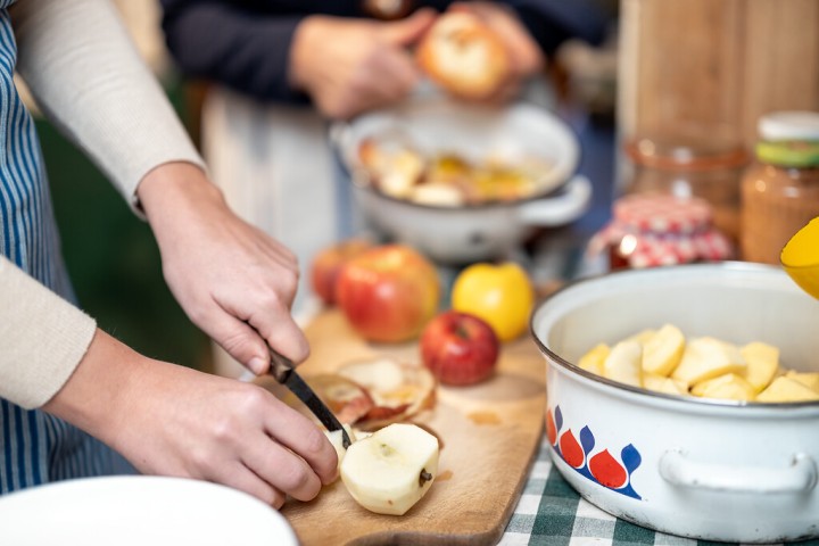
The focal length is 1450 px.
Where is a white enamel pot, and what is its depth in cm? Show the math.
Position in the image: (476, 147)
Endpoints: (344, 165), (589, 183)
Size in pixels = sqrt((589 - 344)**2 + (183 - 165)**2) = 246 px
Real size ~ 23.7 cm
Depth = focal length * real size / size in pixels = 1450 * 23.7 / 246 = 139.7 cm
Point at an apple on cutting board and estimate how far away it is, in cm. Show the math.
Position in the image: (388, 466)
Endpoints: (340, 468), (437, 465)
Size in pixels = sqrt((437 - 340)**2 + (468 - 465)**2) = 97 px
Real size ~ 6.3 cm
Depth = focal length * real size / size in pixels = 1450 * 6.3 / 97 = 94.2 cm
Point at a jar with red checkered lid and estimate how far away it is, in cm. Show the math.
Position in the image: (660, 232)
Endpoints: (592, 238), (724, 234)
Size in pixels = sqrt((724 - 592)**2 + (238 - 234)**2) = 132 px
Real size ~ 11.0 cm
Depth = focal length * real size / size in pixels = 1450 * 11.0 / 132 = 120.8 cm
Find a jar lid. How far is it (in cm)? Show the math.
Position in the image: (686, 154)
Endpoints: (625, 150), (747, 156)
Size in pixels = sqrt((747 - 625)**2 + (156 - 150)**2) = 122 px
Real size ~ 10.8 cm
Depth = focal length * real size / size in pixels = 1450 * 10.8 / 122 = 128.4 cm
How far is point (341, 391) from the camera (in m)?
1.091
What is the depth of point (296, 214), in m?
1.634
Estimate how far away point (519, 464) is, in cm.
101.6
